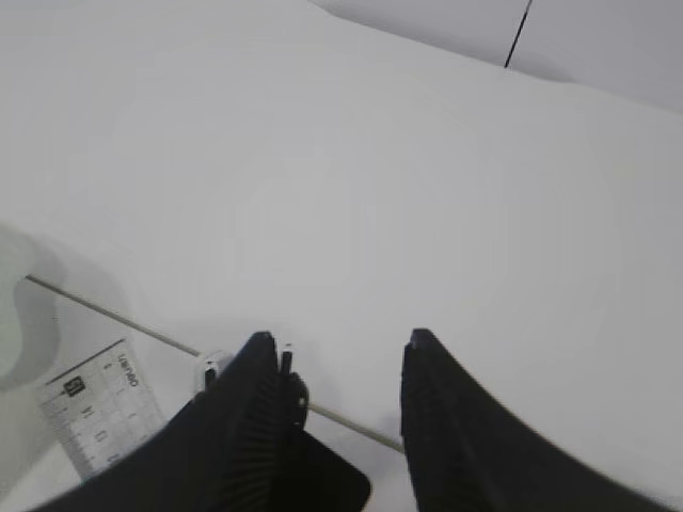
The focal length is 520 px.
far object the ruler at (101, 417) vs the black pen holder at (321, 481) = black pen holder
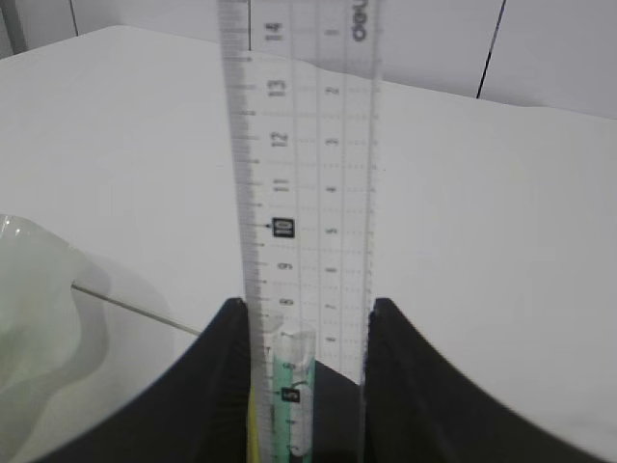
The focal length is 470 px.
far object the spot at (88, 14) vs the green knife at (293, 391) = spot at (88, 14)
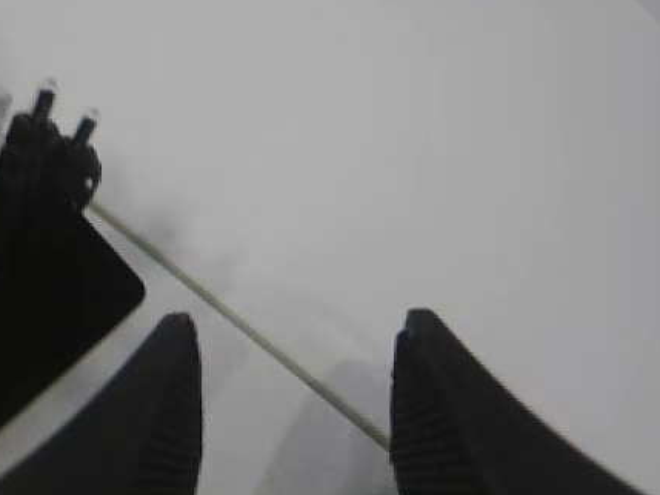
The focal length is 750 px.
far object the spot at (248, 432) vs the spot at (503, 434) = spot at (248, 432)
